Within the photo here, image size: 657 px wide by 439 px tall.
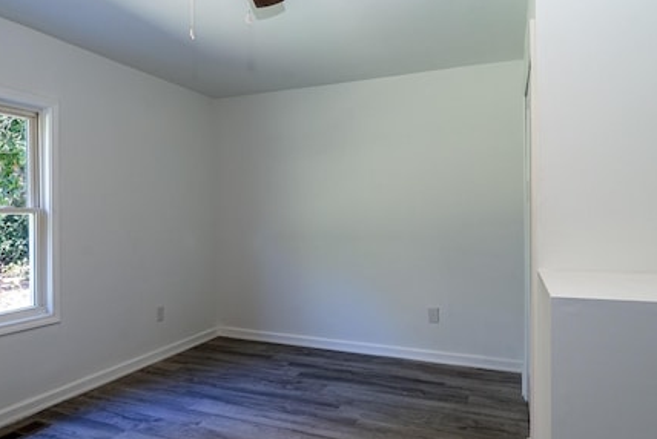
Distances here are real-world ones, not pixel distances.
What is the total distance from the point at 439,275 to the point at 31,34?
140 inches

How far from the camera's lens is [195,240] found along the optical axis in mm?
4236

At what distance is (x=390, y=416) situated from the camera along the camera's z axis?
9.04 ft

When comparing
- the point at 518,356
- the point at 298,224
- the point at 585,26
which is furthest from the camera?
the point at 298,224

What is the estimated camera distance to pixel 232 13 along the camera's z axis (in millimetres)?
2502

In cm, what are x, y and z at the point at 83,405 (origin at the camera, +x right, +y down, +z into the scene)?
(-166, 126, 278)

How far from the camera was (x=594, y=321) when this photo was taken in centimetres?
125

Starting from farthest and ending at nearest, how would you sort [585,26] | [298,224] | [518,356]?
[298,224] → [518,356] → [585,26]

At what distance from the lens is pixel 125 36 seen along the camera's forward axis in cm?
277

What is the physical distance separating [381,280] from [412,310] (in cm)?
37

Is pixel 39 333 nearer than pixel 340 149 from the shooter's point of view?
Yes

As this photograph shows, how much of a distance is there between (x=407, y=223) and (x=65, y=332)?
9.32 ft

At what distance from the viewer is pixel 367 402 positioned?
2944 mm

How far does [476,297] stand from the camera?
12.0 ft

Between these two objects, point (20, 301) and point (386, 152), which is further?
point (386, 152)

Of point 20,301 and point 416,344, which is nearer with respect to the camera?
point 20,301

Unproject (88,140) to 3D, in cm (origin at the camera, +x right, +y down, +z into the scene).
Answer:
(-181, -60, 306)

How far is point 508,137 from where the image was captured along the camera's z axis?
3535 mm

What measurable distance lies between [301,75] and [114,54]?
60.2 inches

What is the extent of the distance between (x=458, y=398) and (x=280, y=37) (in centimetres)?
280

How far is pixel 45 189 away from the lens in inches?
111

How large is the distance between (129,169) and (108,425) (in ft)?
6.34

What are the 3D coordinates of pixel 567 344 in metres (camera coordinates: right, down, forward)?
(0.68, 0.36, 1.27)
